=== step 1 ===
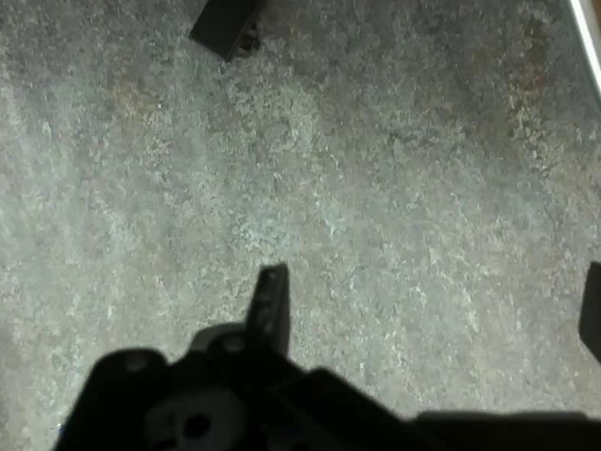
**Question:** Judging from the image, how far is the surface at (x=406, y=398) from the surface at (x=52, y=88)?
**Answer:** Approx. 30.8 inches.

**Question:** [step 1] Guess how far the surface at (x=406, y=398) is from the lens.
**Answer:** Approx. 35.9 inches.

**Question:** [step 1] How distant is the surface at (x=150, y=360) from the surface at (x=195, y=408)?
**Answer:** Approx. 0.5 inches.

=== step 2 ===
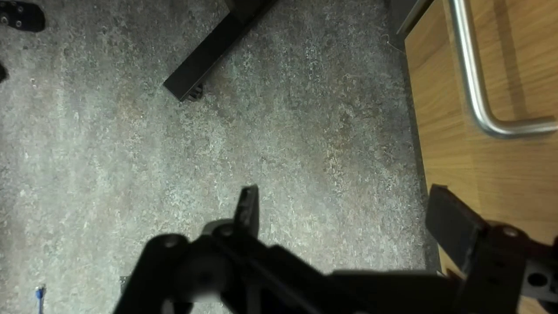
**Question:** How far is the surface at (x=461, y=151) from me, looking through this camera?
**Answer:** Approx. 22.9 inches.

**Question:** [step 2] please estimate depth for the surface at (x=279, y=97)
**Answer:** Approx. 36.1 inches.

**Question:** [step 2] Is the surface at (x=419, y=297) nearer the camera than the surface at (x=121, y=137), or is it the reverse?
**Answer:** The surface at (x=419, y=297).

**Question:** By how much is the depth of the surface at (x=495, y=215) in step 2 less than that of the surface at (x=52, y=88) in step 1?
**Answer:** 17.7 inches.

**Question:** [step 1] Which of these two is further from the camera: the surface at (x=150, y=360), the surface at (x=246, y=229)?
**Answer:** The surface at (x=246, y=229).

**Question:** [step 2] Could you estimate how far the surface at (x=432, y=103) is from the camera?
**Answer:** Approx. 26.5 inches.

